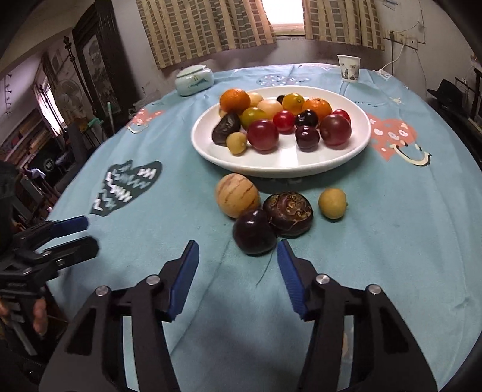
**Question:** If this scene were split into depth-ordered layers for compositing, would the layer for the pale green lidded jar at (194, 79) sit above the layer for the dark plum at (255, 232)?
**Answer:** no

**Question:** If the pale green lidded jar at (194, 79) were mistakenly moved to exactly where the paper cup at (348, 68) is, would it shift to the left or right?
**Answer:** right

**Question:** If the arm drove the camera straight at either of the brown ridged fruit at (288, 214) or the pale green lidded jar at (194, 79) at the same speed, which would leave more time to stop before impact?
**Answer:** the pale green lidded jar

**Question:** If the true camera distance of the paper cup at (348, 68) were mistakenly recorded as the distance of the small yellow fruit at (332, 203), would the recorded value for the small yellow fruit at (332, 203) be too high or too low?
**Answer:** too high

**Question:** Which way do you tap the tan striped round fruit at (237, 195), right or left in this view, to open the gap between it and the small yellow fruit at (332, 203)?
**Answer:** left

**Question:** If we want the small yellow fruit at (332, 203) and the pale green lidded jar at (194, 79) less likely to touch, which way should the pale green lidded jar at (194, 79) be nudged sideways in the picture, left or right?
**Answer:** left

